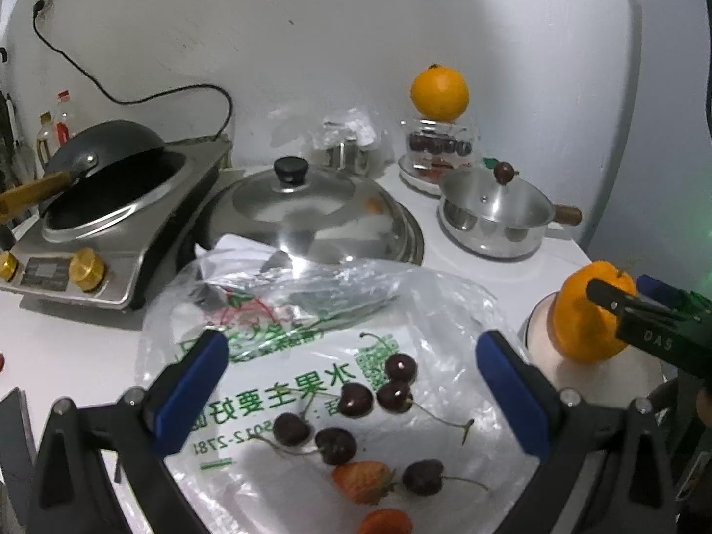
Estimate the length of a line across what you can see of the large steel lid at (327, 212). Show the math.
Physical size ≈ 27.9 cm
Edge pixels: (214, 197), (417, 224)
Apparent size = sqrt((417 - 214)^2 + (224 - 197)^2) = 205 px
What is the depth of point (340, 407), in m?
0.198
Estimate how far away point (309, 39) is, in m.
0.463
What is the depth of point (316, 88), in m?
0.523
